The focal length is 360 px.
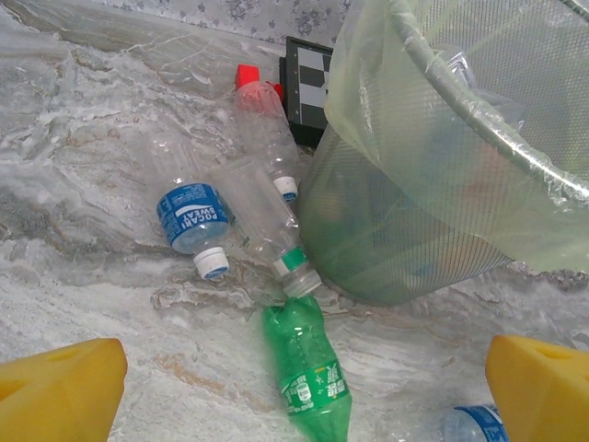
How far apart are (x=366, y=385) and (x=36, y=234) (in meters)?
0.374

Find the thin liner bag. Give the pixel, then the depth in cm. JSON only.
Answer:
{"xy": [433, 138], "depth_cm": 20.7}

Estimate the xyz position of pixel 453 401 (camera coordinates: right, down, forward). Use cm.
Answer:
(17.7, 20.6, 41.1)

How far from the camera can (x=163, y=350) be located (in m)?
0.343

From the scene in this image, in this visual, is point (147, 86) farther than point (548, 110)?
Yes

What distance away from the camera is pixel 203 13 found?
579mm

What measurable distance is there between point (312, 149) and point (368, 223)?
24.4 centimetres

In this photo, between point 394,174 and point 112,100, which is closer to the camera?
point 394,174

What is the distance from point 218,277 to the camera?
15.48 inches

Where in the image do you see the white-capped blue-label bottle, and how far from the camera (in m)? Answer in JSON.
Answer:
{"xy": [194, 216], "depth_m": 0.350}

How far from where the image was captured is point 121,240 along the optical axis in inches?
14.90

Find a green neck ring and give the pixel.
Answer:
(293, 259)

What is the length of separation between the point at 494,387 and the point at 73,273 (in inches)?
14.73

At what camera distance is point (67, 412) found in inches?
2.85

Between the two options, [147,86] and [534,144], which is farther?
[147,86]

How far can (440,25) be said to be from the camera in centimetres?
35.5

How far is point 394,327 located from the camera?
16.98 inches

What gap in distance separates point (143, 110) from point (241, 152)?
136mm

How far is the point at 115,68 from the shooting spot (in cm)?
48.1

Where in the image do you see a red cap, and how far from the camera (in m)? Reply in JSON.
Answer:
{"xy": [247, 75], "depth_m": 0.510}

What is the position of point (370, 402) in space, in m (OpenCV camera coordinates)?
(0.076, 0.192, 0.381)
